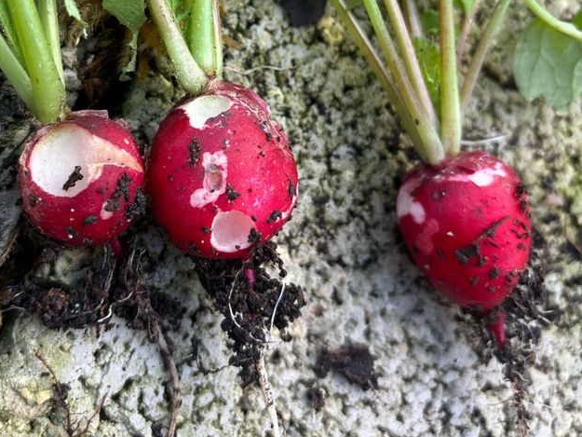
To grasp the red radish at (x=221, y=173), what opening width is needed?
3.0 cm
Estimate the camera's range to the red radish at (x=221, y=173).
18.6 cm
